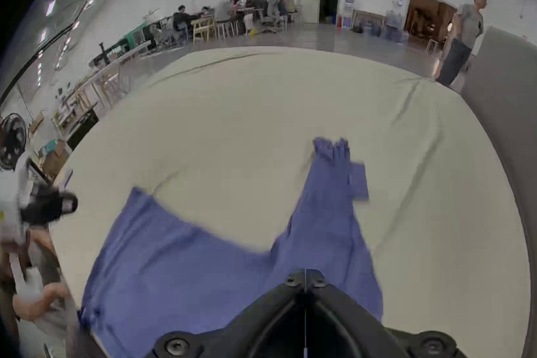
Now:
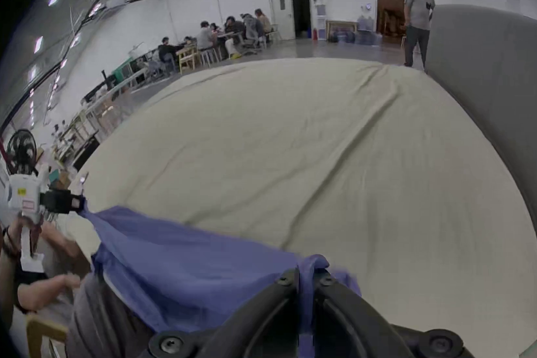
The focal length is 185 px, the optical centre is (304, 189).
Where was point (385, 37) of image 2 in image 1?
[411, 36]
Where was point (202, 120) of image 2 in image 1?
[183, 140]
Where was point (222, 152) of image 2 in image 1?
[200, 219]
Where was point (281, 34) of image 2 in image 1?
[304, 15]
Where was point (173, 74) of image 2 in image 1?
[185, 43]
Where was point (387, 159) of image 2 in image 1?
[419, 273]
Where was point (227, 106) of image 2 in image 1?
[219, 121]
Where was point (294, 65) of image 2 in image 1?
[315, 62]
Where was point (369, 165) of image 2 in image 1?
[395, 286]
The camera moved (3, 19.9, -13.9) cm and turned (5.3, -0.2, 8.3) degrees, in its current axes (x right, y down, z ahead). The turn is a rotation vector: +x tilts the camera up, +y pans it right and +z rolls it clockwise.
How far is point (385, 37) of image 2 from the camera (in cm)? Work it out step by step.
Same point in image 1: (411, 36)
Lens distortion: too large to triangulate
Depth ≈ 485.7 cm
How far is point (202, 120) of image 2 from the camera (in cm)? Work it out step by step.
Same point in image 1: (183, 140)
Lens distortion: too large to triangulate
Depth ≈ 56.1 cm
